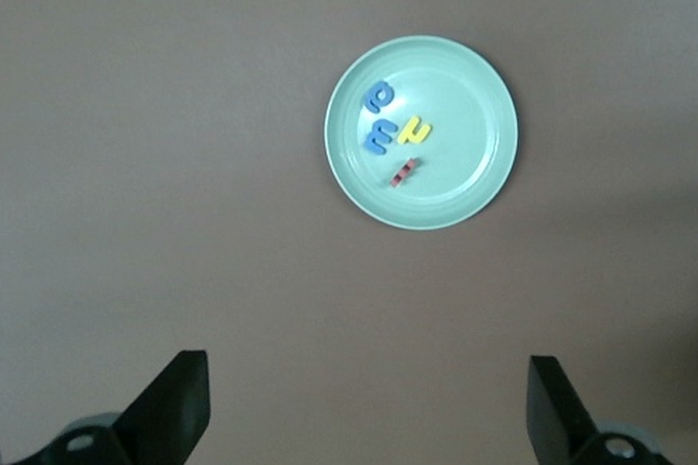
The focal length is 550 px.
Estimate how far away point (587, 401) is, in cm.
60.2
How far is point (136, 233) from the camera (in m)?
0.635
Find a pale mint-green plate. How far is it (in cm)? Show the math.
Location: (445, 86)
Endpoints: (324, 133), (516, 133)
Apparent span = 516 - 324 = 192 px
Real span ≈ 19.9 cm
Distance from the camera = focal length * real span / apparent span = 550 * 19.9 / 192 = 57.0 cm
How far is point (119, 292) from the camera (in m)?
0.648
